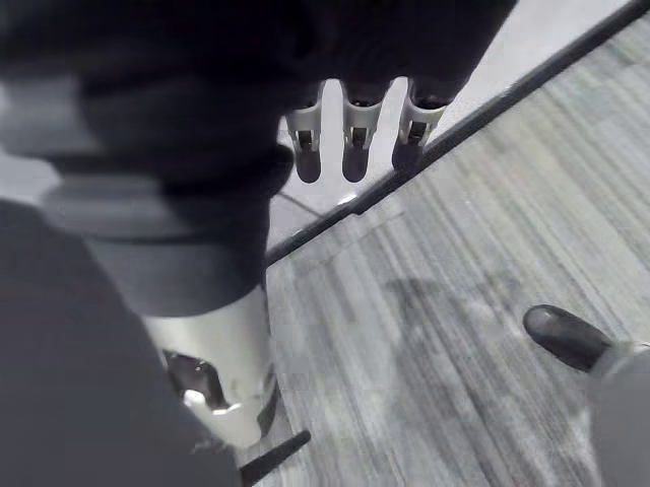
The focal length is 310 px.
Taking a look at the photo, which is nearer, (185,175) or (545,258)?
(185,175)

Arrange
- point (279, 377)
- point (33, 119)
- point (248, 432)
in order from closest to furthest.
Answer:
point (33, 119)
point (248, 432)
point (279, 377)

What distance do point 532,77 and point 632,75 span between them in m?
0.24

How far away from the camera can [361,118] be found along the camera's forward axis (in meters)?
0.17

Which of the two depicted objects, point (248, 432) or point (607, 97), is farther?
point (607, 97)

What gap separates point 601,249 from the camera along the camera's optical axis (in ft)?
1.76

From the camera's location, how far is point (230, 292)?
0.10 meters

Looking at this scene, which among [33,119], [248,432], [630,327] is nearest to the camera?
[33,119]

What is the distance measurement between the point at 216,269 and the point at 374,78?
2.64 inches

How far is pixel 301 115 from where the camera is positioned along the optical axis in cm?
14.4

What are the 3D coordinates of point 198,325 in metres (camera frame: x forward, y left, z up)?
(0.103, 0.039, -0.023)

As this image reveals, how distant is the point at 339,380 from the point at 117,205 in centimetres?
69.7

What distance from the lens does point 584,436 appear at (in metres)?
0.49

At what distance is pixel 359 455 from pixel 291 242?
0.46m

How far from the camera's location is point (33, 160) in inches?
2.90

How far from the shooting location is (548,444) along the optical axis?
0.50 meters

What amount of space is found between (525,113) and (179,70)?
70.3 cm

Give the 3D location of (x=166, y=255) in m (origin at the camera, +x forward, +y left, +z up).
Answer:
(0.089, 0.043, 0.000)

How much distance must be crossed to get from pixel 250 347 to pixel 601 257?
673 mm

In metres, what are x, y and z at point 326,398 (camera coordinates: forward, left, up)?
(0.703, -0.024, -0.328)

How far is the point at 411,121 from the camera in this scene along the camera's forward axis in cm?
15.9

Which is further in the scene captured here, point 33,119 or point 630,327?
point 630,327

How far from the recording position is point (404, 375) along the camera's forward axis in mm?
636
